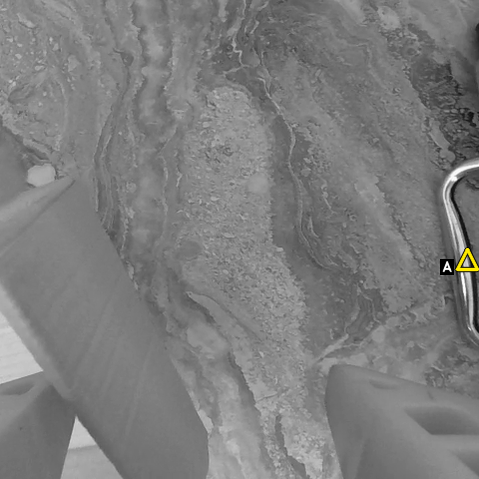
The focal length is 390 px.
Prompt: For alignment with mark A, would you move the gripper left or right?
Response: right

